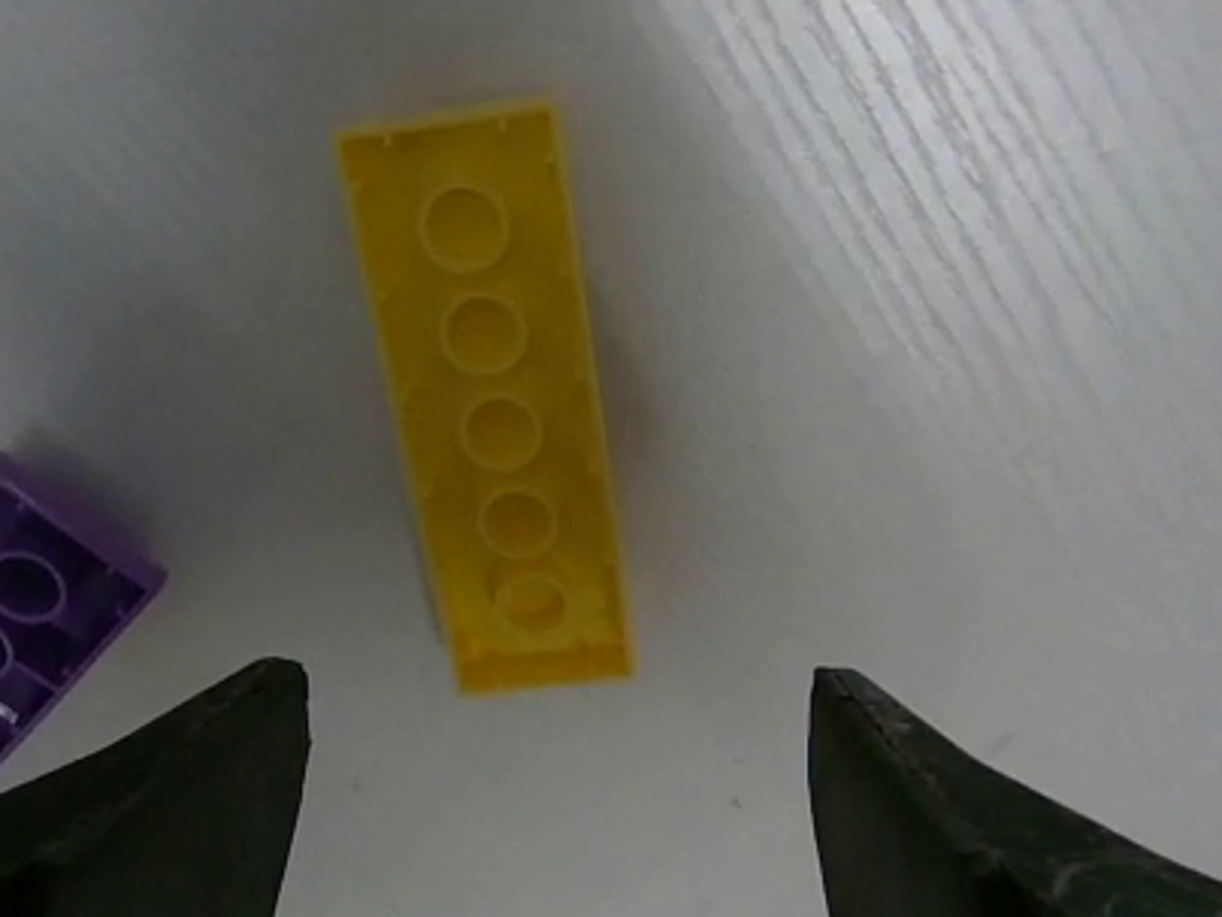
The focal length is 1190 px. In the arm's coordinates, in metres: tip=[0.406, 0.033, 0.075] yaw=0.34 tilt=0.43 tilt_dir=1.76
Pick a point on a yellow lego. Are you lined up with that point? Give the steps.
Yellow lego: pixel (467, 237)
Spot straight below the gripper: (543, 519)
Gap right in the picture ~ -0.010 m
Gap up in the picture ~ 0.046 m
Picture right, in the arm's axes = (cos(yaw), sin(yaw)) = (cos(0.34), sin(0.34)) = (0.943, 0.333)
Picture up, in the arm's axes = (-sin(yaw), cos(yaw)) = (-0.333, 0.943)
Move = gap right * picture right + gap up * picture up = -0.010 * (0.943, 0.333) + 0.046 * (-0.333, 0.943) = (-0.025, 0.040) m
Target = tip + move = (0.406, 0.033) + (-0.025, 0.040) = (0.381, 0.073) m
Length of the move = sqrt((-0.025)**2 + 0.040**2) = 0.047 m
Lined up (within 0.02 m)? 0.047 >= 0.02, so no
